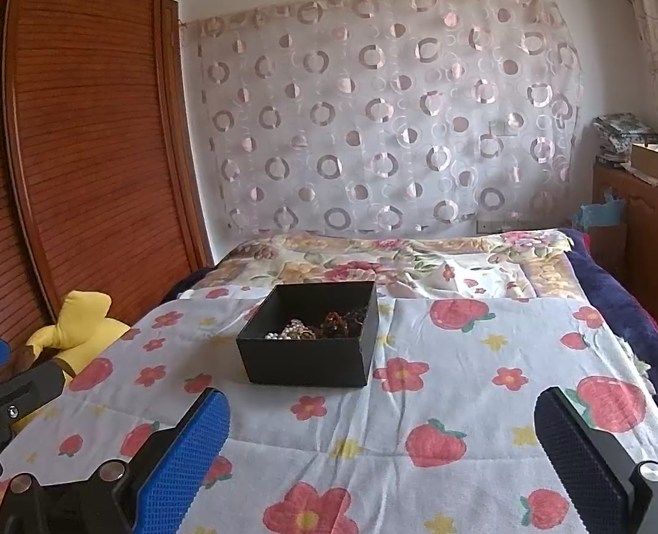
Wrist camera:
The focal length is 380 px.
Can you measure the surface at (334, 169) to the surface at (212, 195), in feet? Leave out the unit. 2.8
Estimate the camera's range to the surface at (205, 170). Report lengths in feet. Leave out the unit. 7.7
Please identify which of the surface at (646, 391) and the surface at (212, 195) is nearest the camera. surface at (646, 391)
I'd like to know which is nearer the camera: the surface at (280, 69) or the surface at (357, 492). surface at (357, 492)
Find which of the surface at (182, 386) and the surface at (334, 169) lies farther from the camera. surface at (334, 169)
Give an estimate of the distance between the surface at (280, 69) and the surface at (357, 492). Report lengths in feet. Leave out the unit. 7.4
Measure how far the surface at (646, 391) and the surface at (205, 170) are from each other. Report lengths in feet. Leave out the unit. 8.2
